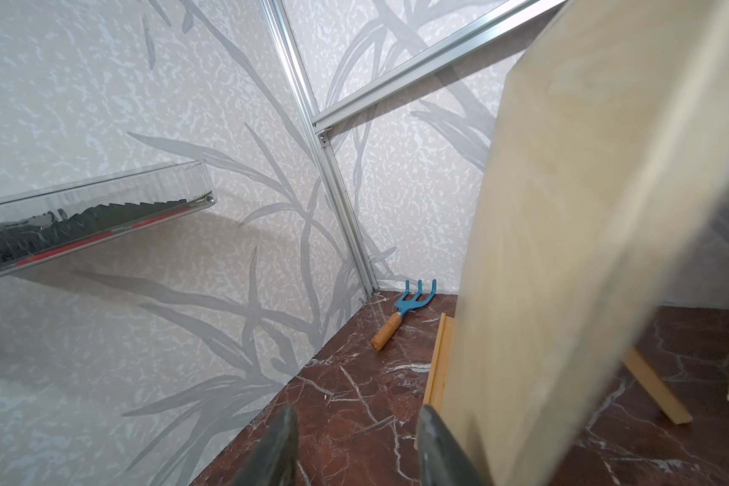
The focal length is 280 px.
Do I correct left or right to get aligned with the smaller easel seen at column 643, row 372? It's right for the smaller easel seen at column 643, row 372.
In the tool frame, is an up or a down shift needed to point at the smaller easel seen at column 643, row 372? It's down.
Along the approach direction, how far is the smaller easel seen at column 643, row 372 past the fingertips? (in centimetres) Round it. Something like 15 centimetres.
